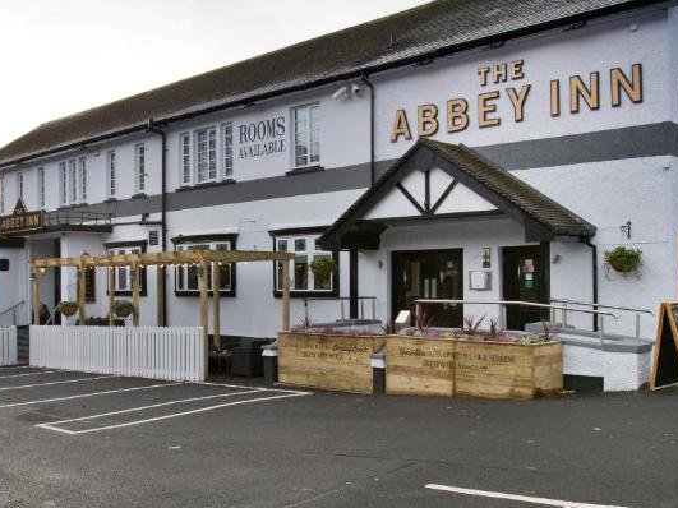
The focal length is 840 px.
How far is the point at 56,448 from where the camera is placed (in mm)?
10499

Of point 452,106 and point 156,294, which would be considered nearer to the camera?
point 452,106

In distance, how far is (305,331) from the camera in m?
16.0

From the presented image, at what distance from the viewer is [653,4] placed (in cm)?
1482

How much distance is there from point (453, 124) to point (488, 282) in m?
3.48

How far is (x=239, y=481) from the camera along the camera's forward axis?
8597 millimetres

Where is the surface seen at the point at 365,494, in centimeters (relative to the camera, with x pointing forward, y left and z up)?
(797, -23, -221)

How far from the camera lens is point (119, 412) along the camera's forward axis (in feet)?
43.8

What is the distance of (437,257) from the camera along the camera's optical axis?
18.3 m

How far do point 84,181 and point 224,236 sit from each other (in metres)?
7.98

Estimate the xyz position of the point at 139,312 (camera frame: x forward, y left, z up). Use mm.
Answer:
(25675, 6176, -1803)

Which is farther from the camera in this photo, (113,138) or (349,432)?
(113,138)

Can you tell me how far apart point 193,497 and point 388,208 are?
384 inches

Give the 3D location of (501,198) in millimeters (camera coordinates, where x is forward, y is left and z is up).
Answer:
(15020, -2823, 993)

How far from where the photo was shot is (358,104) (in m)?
19.9

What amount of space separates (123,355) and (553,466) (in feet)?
40.5

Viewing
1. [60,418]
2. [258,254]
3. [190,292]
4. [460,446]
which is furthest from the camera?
[190,292]

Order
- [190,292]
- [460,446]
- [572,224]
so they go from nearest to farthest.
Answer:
[460,446] < [572,224] < [190,292]

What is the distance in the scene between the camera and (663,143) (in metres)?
15.2

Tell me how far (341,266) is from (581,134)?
21.3 ft

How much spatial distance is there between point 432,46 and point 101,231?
1339 cm

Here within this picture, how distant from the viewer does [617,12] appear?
15341 mm

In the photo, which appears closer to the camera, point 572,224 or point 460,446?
point 460,446
